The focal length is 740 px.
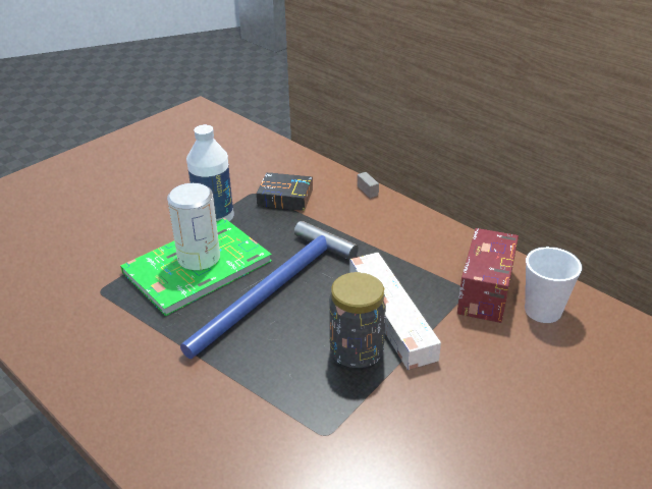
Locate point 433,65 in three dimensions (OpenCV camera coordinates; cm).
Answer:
(21.8, -36.3, 149.9)

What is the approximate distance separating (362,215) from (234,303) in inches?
12.50

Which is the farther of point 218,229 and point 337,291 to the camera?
point 218,229

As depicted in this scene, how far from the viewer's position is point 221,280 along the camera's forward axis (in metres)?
1.119

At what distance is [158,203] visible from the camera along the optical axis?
1309 mm

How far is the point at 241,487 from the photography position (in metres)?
0.844

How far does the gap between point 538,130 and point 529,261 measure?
439mm

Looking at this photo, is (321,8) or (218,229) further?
(321,8)

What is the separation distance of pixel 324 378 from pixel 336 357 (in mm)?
33

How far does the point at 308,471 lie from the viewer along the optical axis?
0.860m

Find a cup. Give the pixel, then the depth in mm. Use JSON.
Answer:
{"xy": [548, 291], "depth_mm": 1009}

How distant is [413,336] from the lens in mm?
984

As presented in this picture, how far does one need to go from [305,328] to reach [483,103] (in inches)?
25.97

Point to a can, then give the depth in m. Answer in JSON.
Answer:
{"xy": [194, 226], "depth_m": 1.078}

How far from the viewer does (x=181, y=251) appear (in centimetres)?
111.2

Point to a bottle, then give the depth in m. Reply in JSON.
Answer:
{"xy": [211, 170], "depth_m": 1.184}

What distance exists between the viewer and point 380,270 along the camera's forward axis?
1095mm

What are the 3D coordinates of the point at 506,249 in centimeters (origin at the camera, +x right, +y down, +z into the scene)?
(26.4, 0.7, 107.7)

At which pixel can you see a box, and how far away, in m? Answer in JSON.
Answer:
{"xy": [487, 275], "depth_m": 1.030}

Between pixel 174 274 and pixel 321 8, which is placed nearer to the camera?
pixel 174 274

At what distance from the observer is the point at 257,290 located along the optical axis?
3.535ft
